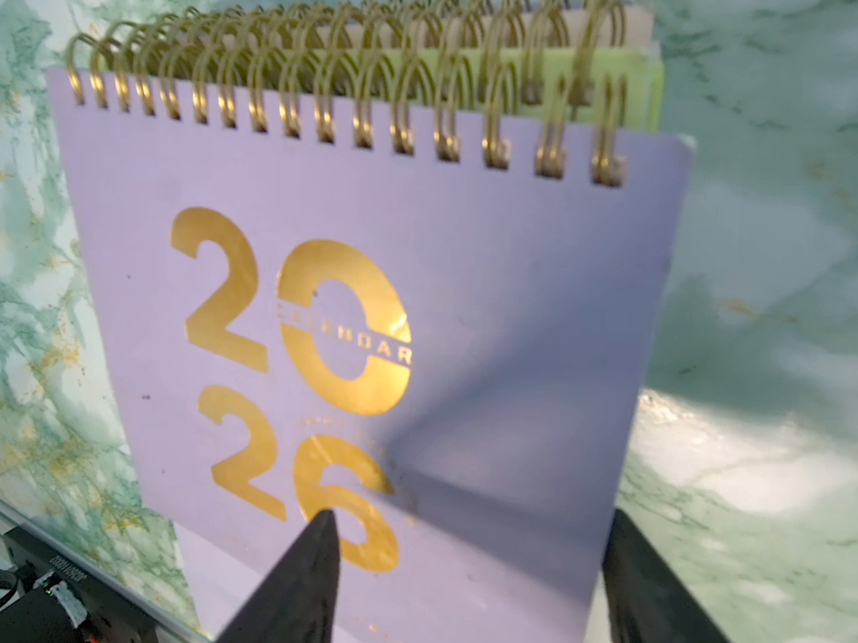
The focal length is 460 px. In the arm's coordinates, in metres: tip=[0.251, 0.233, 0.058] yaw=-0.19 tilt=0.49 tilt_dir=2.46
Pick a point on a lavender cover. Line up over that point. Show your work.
Lavender cover: at (524, 264)
Where the gripper would land: (461, 532)
Offset right in the picture ≈ 0.014 m
Offset up in the picture ≈ 0.056 m
Picture right, in the arm's axes = (cos(yaw), sin(yaw)) = (cos(-0.19), sin(-0.19)) = (0.982, -0.189)
Picture up, in the arm's axes = (-sin(yaw), cos(yaw)) = (0.189, 0.982)
Move = offset right × picture right + offset up × picture up = 0.014 × (0.982, -0.189) + 0.056 × (0.189, 0.982) = (0.024, 0.052) m
Target = tip + move = (0.251, 0.233) + (0.024, 0.052) = (0.275, 0.285) m
Length of the move = √(0.024² + 0.052²) = 0.057 m
Lined up to begin with (within 0.02 m)? 0.057 ≥ 0.02, so no
